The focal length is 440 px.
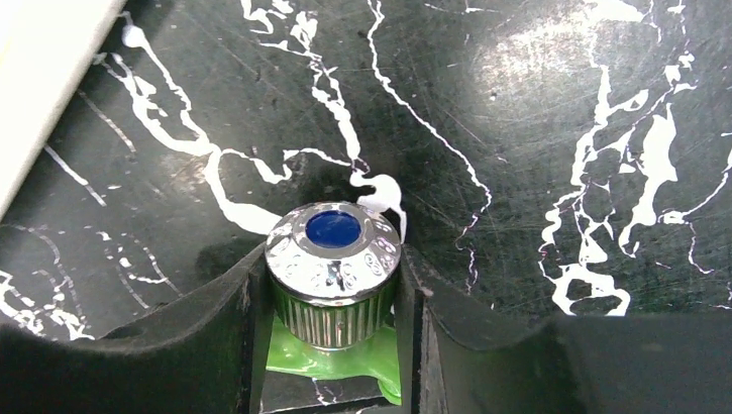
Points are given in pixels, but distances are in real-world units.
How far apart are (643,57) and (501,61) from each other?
0.125 feet

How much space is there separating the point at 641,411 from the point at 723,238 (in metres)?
0.15

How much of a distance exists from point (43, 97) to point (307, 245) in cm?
8.8

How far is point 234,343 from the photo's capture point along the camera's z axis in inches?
3.67

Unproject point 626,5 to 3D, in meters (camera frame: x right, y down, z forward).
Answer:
(0.068, -0.053, 0.114)

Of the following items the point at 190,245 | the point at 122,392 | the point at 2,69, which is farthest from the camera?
the point at 190,245

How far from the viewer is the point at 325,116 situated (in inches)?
5.41

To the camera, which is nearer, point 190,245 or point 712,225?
point 712,225

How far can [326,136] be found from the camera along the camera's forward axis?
0.14 m

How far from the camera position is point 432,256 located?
6.34 inches

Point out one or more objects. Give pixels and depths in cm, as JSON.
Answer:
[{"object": "green faucet", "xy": [333, 356], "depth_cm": 14.0}]

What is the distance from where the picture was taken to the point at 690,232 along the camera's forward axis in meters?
0.15

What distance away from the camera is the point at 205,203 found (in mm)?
159

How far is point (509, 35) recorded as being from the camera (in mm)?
120

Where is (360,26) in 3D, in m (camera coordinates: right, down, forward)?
(-0.002, -0.051, 0.123)

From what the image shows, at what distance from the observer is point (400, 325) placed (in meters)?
0.13

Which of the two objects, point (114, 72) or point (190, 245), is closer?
point (114, 72)

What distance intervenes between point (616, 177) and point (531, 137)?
0.101 ft
